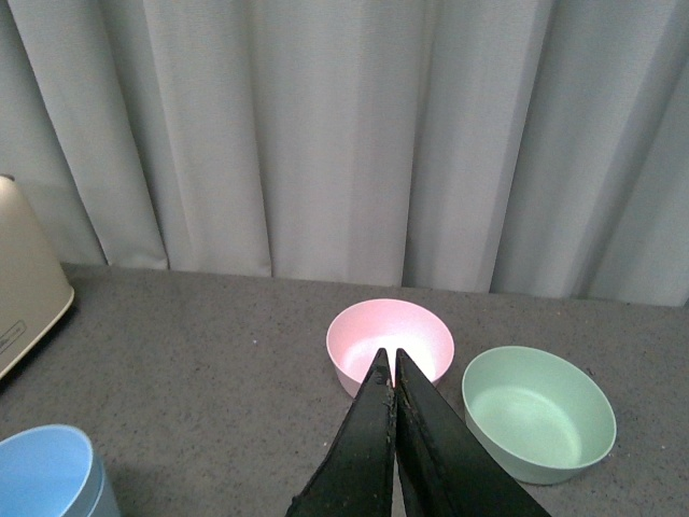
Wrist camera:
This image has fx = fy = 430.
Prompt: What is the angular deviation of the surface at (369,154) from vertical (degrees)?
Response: 4°

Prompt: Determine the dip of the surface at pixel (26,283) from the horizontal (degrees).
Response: 90°

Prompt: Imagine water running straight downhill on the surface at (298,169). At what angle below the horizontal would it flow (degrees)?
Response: 86°

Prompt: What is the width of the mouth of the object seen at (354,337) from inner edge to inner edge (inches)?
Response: 4.2 inches

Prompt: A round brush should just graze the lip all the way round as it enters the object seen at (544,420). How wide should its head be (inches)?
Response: 4.4 inches

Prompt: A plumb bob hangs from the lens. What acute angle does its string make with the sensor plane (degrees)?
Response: 31°

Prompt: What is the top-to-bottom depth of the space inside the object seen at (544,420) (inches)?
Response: 1.7 inches

